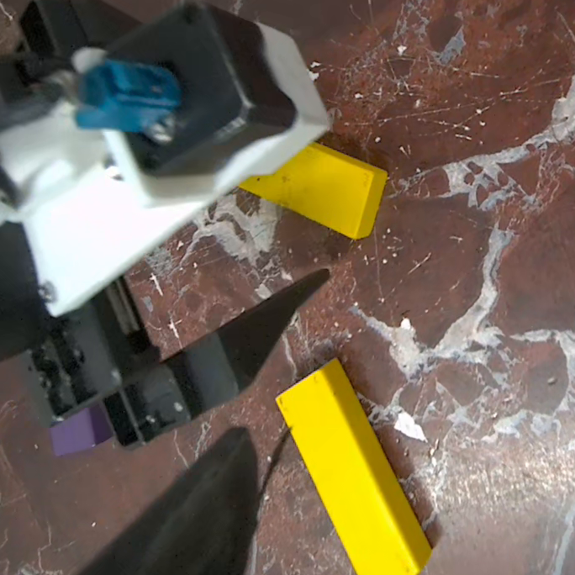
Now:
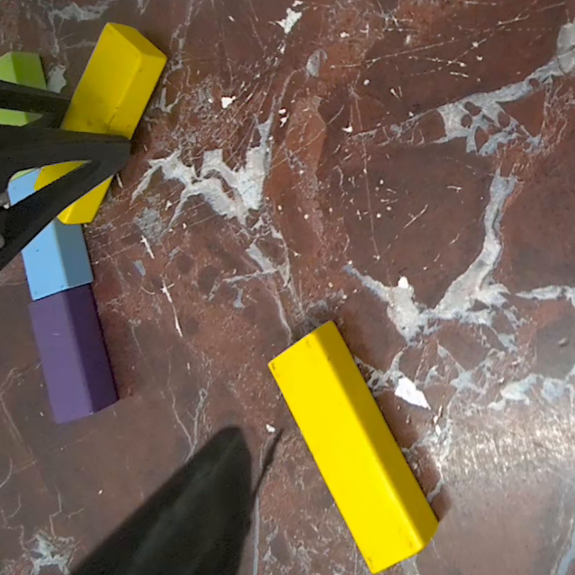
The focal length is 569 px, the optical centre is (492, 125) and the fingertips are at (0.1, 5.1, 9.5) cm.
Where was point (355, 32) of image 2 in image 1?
[368, 94]
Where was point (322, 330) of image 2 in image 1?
[328, 367]
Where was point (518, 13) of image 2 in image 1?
[517, 85]
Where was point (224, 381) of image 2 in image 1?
[227, 414]
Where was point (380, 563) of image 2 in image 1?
out of view
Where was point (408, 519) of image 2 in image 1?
[406, 545]
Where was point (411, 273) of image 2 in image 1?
[413, 315]
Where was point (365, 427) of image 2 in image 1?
[366, 458]
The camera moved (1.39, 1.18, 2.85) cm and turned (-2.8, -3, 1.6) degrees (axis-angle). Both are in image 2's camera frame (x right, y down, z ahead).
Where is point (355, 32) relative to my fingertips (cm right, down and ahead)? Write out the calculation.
Same point in image 1: (368, 94)
Lens distortion: small
With the camera's turn undone = (368, 94) rotated by (2.8, 3, -1.6) degrees = (397, 70)
Parallax in x = 397 − 355 = 42 px
Pixels from centre = 397 − 492 = -95 px
Depth = (focal length × move right − pixels from centre × move ahead) ÷ parallax = (569 × 1.39 − (-95) × 2.85) ÷ 42 = (790.91 − (-270.75)) ÷ 42 = 1061.66 ÷ 42 = 25.3 cm
Right of the camera ≈ -6.1 cm
Down from the camera ≈ -3.8 cm
Offset = (right, down, depth) − fingertips = (-6.1, -3.8, 25.3) − (0.1, 5.1, 9.5) = (-6.2, -8.9, 15.8) cm
Between the fingers? no
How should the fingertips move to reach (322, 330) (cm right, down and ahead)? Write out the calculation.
Same point in image 1: (328, 367)
Lens distortion: small
With the camera's turn undone = (328, 367) rotated by (2.8, 3, -1.6) degrees = (369, 336)
Parallax in x = 369 − 322 = 47 px
Pixels from centre = 369 − 492 = -123 px
Depth = (focal length × move right − pixels from centre × move ahead) ÷ parallax = (569 × 1.39 − (-123) × 2.85) ÷ 47 = (790.91 − (-350.55)) ÷ 47 = 1141.46 ÷ 47 = 24.3 cm
Right of the camera ≈ -7.2 cm
Down from the camera ≈ 8.2 cm
Offset = (right, down, depth) − fingertips = (-7.2, 8.2, 24.3) − (0.1, 5.1, 9.5) = (-7.3, 3.1, 14.8) cm
Between the fingers? no
